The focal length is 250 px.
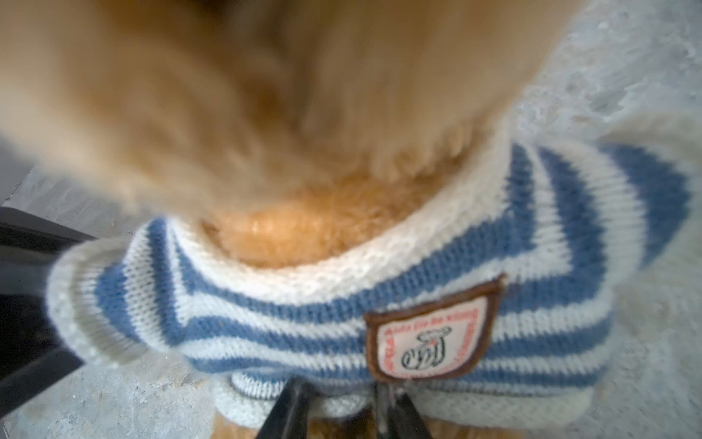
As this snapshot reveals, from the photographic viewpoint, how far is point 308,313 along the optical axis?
0.06m

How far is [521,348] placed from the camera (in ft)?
0.24

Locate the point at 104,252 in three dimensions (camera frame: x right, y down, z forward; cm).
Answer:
(-8.3, 0.5, 8.8)

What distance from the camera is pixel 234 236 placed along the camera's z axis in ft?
0.22

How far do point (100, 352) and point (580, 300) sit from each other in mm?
143

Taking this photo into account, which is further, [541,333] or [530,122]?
[530,122]

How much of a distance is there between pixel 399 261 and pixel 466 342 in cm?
3.1

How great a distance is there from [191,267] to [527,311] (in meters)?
0.10

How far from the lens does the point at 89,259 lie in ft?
0.27

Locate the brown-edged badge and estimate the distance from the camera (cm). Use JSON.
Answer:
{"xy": [429, 334], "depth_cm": 6.6}

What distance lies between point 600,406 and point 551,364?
0.06m

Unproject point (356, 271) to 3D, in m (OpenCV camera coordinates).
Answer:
(0.004, 0.008, 0.061)

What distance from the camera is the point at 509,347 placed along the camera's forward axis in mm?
72

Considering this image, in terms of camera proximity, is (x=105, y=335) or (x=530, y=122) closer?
(x=105, y=335)

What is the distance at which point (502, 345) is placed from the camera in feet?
0.24

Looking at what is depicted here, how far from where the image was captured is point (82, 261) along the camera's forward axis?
8.0 cm

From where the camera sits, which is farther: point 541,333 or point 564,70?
point 564,70

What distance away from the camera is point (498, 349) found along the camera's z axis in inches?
2.85
